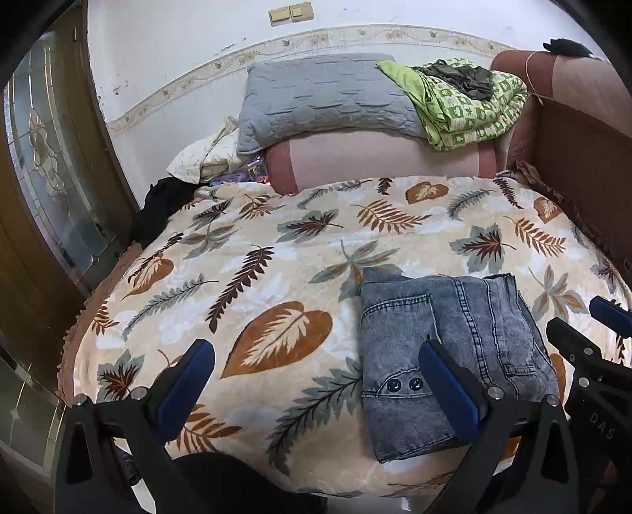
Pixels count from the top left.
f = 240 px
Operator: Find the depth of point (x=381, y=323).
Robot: 269 mm.
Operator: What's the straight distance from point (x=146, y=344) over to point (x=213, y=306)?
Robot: 153 mm.
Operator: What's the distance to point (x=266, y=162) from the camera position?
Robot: 753 mm.
